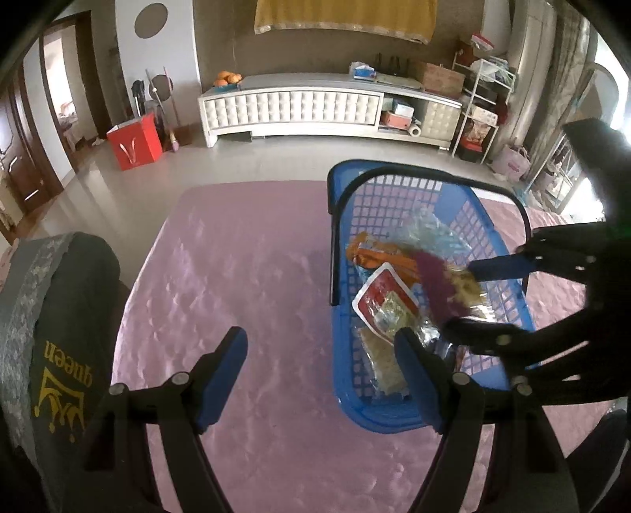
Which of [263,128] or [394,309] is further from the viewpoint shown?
[263,128]

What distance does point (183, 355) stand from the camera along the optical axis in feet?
0.752

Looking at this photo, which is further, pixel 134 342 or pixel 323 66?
pixel 323 66

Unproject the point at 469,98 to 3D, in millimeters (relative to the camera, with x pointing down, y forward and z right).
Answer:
(-1028, 1023, 941)

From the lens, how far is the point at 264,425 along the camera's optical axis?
195 millimetres

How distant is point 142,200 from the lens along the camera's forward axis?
103.9 cm

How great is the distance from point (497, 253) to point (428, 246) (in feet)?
0.255

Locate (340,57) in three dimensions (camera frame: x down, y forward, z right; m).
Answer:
(-1.309, 1.124, 0.136)

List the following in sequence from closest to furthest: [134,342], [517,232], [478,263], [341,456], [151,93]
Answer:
[478,263] → [341,456] → [134,342] → [517,232] → [151,93]

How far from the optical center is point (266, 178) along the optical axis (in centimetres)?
111.0

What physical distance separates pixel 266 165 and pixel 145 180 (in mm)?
787

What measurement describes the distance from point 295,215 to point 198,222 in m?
0.157

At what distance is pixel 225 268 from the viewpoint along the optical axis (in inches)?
11.82

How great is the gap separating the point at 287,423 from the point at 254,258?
206 mm

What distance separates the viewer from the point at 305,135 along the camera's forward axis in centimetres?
137.7

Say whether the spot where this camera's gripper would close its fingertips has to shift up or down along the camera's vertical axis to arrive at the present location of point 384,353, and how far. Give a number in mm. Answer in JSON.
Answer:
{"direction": "down", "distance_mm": 56}

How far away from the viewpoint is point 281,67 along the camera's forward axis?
1.178 m

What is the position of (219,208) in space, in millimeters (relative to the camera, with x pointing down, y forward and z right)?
(-88, 365, -162)

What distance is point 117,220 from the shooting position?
37.61 inches

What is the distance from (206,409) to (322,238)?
0.290m

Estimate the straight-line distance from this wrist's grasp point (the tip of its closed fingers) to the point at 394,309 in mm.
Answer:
124

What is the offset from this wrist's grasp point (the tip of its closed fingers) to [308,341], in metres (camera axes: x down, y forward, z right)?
(0.049, 0.121, -0.011)

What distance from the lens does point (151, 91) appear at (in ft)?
3.407

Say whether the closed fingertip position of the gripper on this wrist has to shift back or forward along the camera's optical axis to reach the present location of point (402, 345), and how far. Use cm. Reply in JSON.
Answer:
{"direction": "back", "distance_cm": 3.2}

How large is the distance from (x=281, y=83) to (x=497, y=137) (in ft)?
4.819

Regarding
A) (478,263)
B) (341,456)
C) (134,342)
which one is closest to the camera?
(478,263)

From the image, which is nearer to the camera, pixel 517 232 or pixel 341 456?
pixel 341 456
